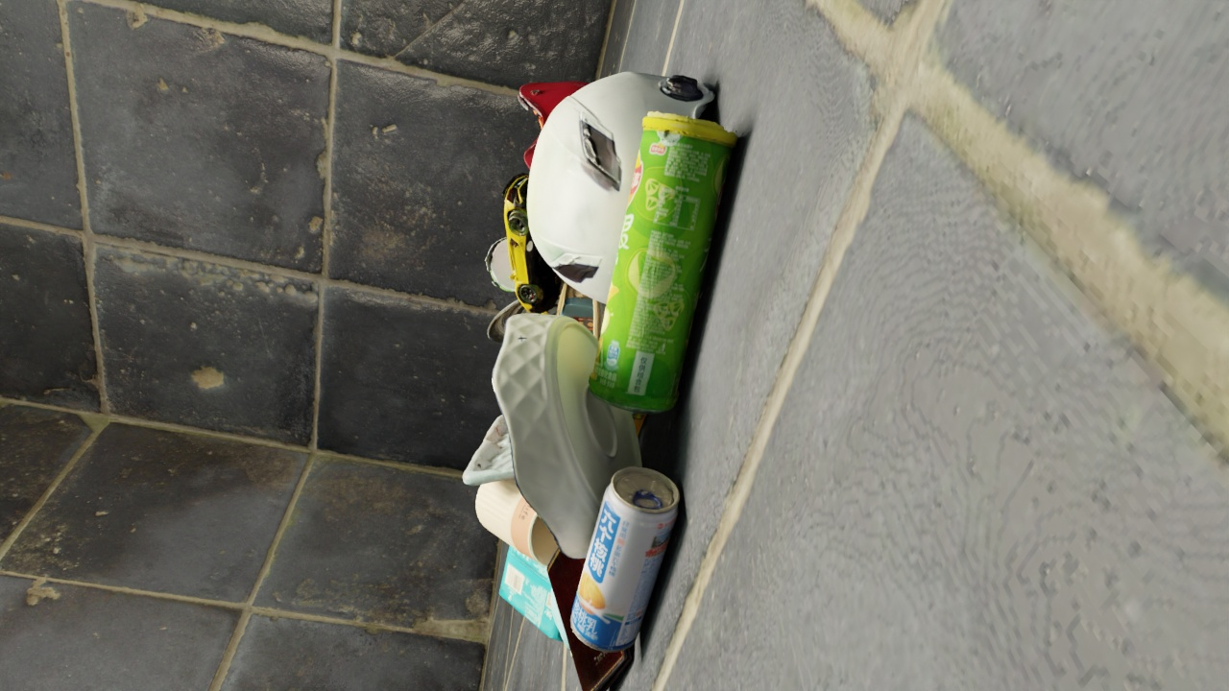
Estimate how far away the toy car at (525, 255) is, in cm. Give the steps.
Opposite edges: (507, 183), (547, 311)
Real size across the view: about 14.1 cm
Apparent size = sqrt((547 - 507)^2 + (311 - 183)^2) = 134 px
Focal length: about 880 px
Distance = focal length * real size / apparent size = 880 * 14.1 / 134 = 92.6 cm
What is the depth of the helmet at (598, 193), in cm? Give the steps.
Opposite edges: (680, 75), (568, 286)
Real size across the view: about 22.3 cm
Apparent size = sqrt((680 - 568)^2 + (286 - 75)^2) = 239 px
Distance = focal length * real size / apparent size = 880 * 22.3 / 239 = 82.1 cm
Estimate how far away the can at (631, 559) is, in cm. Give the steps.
Opposite edges: (652, 469), (593, 648)
Real size across the view: about 13.6 cm
Apparent size = sqrt((652 - 593)^2 + (648 - 469)^2) = 188 px
Distance = focal length * real size / apparent size = 880 * 13.6 / 188 = 63.7 cm
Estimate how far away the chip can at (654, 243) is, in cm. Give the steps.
Opposite edges: (690, 117), (629, 411)
Real size across the view: about 22.7 cm
Apparent size = sqrt((690 - 629)^2 + (411 - 117)^2) = 300 px
Distance = focal length * real size / apparent size = 880 * 22.7 / 300 = 66.6 cm
